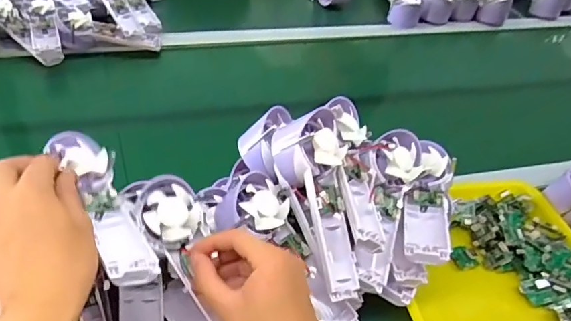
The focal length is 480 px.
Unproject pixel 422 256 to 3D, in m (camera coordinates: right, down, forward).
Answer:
(0.129, 0.093, 0.465)

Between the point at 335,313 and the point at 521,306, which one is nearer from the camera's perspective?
the point at 335,313

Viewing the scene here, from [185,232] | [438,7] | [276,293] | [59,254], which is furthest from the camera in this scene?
[438,7]

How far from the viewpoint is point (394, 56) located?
4.125 ft

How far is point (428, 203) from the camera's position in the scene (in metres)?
0.527

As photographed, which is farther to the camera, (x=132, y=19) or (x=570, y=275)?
(x=132, y=19)

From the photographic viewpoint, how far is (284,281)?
0.350 m

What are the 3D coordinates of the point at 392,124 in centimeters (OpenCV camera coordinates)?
(29.7, -9.7, 139.3)

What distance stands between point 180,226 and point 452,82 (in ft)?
3.323

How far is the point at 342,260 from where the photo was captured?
443 millimetres

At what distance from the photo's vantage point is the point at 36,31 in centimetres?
76.0

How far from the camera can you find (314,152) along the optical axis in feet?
1.466

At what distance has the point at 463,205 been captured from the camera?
1.998 feet

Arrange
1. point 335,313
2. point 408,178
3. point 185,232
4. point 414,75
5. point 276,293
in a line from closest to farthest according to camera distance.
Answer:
point 276,293
point 185,232
point 335,313
point 408,178
point 414,75

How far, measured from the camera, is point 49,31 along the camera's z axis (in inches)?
30.06

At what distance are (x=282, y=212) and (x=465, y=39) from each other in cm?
86.8

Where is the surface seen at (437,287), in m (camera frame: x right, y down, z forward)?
(0.173, 0.147, 0.560)

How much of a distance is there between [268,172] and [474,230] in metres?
0.280

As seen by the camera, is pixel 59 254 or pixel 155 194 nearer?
pixel 59 254

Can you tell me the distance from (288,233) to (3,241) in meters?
0.248

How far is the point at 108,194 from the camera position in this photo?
404 mm

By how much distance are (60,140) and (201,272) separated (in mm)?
184

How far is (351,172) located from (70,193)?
27.0cm
